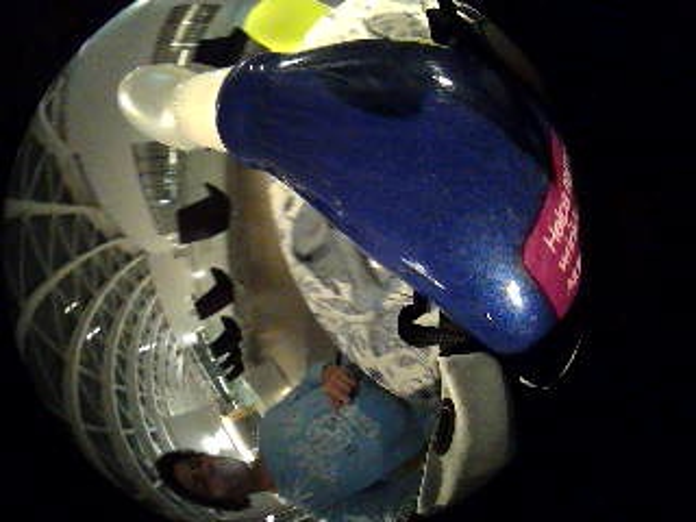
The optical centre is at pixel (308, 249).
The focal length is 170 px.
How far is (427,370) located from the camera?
0.620ft

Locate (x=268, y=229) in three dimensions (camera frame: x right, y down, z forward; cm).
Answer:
(-59.2, -29.9, 244.0)

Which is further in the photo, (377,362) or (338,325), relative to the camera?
(338,325)

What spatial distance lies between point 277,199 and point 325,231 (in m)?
0.231

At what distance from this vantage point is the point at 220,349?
3.003 m

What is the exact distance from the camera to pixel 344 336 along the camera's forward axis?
12.42 inches

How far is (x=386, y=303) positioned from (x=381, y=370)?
0.144 meters

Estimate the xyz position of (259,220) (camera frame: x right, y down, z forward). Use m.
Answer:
(-0.759, -0.450, 2.543)

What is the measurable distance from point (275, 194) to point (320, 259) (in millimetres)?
238

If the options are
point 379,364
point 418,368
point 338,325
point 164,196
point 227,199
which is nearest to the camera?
point 418,368

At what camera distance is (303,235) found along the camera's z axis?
0.309 m

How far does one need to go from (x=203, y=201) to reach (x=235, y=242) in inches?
52.55

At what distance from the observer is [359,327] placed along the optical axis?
285 mm

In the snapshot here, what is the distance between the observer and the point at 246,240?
9.472 feet

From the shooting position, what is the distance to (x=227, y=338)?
10.404ft

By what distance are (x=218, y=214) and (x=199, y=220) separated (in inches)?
12.53

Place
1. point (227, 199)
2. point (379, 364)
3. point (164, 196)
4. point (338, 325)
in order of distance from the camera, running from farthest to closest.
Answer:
point (164, 196) → point (227, 199) → point (338, 325) → point (379, 364)

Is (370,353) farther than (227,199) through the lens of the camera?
No

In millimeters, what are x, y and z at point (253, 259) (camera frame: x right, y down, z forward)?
(-970, 180, 2867)

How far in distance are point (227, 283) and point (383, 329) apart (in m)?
3.140

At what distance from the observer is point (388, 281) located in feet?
0.731

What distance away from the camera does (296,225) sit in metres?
0.310

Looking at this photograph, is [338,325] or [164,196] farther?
[164,196]
